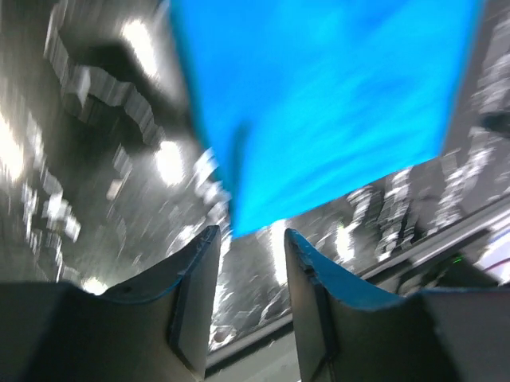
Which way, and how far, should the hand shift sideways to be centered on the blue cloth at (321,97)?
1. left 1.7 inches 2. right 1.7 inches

2

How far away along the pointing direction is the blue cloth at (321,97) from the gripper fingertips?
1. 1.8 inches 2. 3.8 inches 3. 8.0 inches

2

